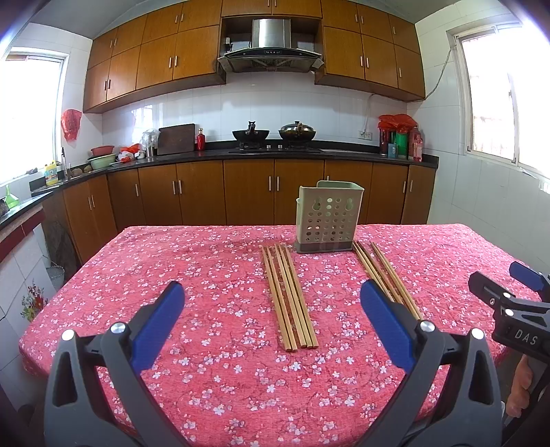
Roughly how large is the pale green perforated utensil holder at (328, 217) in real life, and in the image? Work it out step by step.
True span ≈ 15.3 cm
Edge pixels: (328, 252), (330, 180)
Span in pixels = √((330 - 328)² + (252 - 180)²) = 72 px
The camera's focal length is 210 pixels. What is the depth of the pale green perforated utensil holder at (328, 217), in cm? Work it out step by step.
Depth = focal length × true span / span in pixels = 210 × 15.3 / 72 = 44.6 cm
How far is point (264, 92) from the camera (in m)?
1.747
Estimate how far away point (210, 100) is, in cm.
175.1
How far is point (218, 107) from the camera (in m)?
1.780
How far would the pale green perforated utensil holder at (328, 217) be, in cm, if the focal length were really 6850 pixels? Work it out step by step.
Depth = focal length × true span / span in pixels = 6850 × 15.3 / 72 = 1455.6 cm
